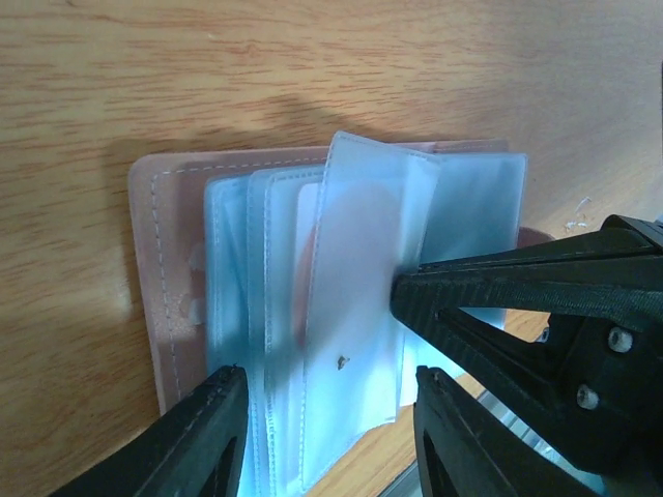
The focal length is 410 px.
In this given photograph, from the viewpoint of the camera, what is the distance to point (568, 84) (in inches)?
8.47

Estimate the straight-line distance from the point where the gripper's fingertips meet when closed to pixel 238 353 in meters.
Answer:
0.02

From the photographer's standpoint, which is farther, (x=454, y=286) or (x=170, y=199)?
(x=454, y=286)

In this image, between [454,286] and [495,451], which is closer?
[495,451]

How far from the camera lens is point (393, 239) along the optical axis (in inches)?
4.91

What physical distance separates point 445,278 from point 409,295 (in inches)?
0.49

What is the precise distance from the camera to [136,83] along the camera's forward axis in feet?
0.25

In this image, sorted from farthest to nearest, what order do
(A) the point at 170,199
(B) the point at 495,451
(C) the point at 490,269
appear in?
(C) the point at 490,269
(A) the point at 170,199
(B) the point at 495,451

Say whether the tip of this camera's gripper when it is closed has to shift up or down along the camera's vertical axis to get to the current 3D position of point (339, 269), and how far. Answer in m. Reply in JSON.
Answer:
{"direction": "up", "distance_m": 0.027}

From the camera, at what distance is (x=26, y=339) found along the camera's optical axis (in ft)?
0.24

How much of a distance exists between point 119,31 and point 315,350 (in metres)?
0.08

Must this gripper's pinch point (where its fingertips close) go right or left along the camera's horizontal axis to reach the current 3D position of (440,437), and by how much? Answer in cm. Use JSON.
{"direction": "right", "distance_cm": 2.0}

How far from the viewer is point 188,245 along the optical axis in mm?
89

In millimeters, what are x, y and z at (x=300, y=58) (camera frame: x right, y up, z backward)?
(-7, 46, -100)

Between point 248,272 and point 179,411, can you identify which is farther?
point 248,272

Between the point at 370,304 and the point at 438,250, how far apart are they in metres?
0.04

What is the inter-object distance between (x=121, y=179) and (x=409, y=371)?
115mm

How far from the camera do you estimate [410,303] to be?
13.0 cm

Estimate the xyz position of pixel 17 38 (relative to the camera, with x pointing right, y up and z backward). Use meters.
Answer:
(-0.049, 0.033, -0.064)

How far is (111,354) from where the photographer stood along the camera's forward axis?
0.08 m

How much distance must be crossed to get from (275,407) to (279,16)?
0.09m

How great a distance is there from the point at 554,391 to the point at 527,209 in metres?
0.12

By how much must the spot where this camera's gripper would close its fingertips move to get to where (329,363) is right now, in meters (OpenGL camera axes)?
(0.000, 0.001, -0.018)

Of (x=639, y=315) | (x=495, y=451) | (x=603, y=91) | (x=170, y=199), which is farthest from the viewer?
(x=603, y=91)

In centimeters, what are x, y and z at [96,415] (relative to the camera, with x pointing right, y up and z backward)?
(-4.9, -3.6, -8.5)

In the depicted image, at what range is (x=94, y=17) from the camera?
0.07 metres

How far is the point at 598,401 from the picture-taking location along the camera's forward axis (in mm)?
114
